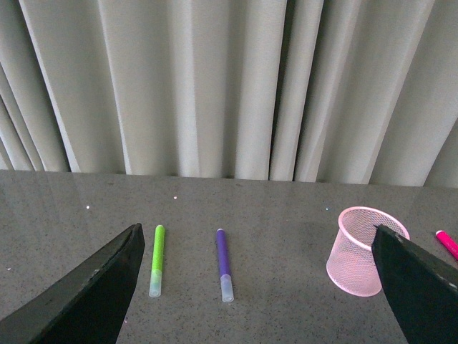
Which is the closer one to the gripper tips, the pink cup or the green marker?

That would be the pink cup.

Tell me the along-axis distance from the gripper's tips to the purple pen.

Approx. 0.228 m.

Which horizontal and vertical shift centers the end effector on the purple pen?

0.015 m to the left and 0.262 m down.

